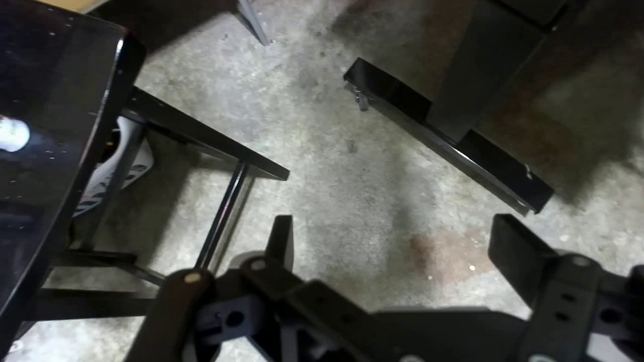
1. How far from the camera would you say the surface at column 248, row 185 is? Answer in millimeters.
1163 millimetres
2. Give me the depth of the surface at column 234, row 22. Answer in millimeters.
1280 millimetres
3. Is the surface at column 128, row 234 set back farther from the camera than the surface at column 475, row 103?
Yes
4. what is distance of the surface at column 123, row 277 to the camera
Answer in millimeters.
1133 millimetres
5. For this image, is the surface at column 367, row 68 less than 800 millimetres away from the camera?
No
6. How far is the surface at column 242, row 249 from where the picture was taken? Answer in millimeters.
1124 millimetres
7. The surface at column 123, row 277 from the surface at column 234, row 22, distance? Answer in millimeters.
911 millimetres
